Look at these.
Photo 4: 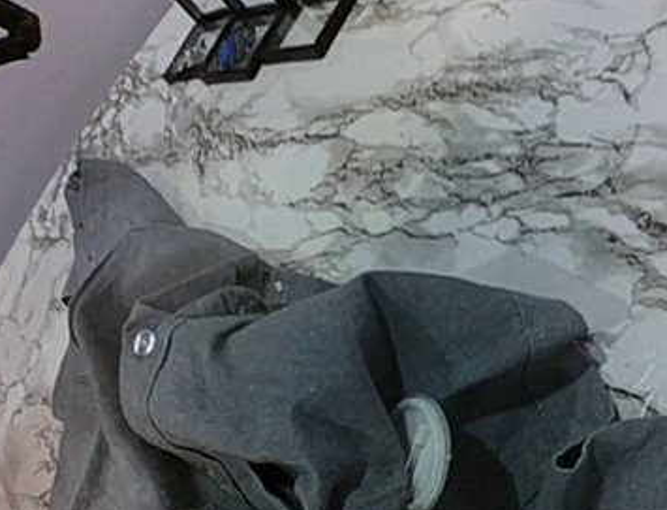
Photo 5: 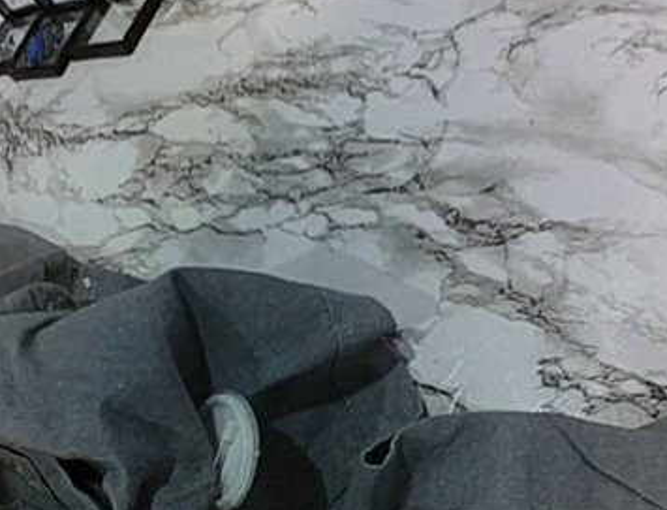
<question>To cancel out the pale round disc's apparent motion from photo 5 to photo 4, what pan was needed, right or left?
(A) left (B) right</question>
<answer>B</answer>
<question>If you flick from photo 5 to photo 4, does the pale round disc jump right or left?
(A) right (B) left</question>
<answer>A</answer>
